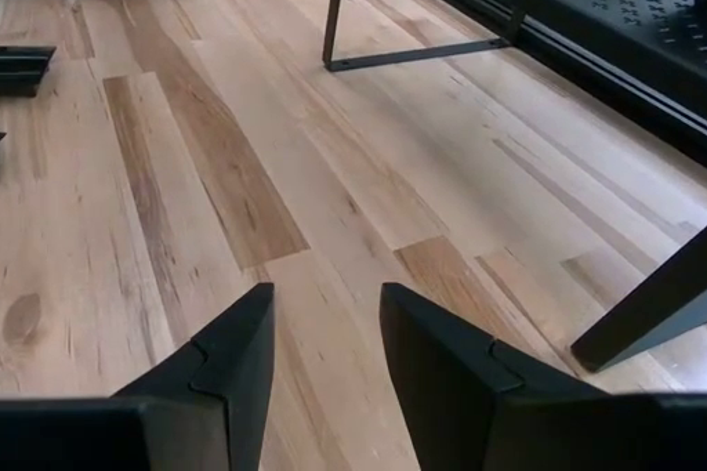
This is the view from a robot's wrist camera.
The small square plate at pixel (x=2, y=71): nearer than 20 cm to the end effector's fingertips? Answer yes or no.
no
